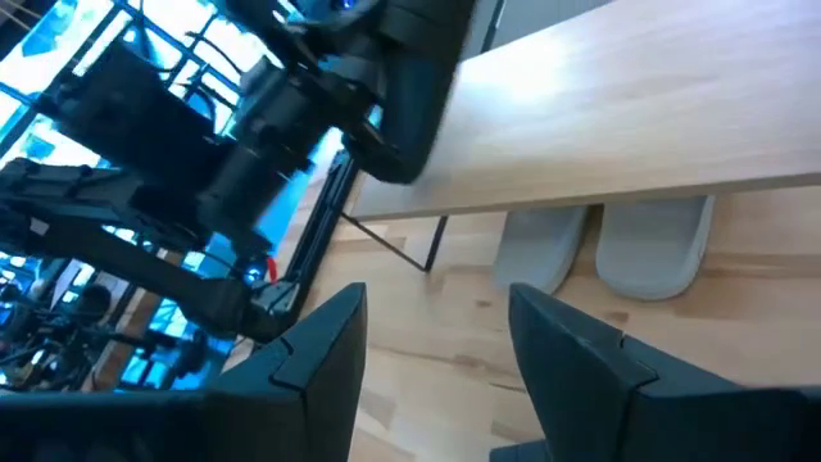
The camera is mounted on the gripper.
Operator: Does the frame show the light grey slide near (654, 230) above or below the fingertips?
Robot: The light grey slide near (654, 230) appears above the fingertips in the frame.
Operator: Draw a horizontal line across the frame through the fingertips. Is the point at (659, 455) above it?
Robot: No.
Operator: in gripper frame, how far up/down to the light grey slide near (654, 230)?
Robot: Move the gripper 7.2 cm down.
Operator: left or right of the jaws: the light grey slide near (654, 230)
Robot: Easy: right.
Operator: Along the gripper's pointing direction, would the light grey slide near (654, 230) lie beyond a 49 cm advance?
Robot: No.
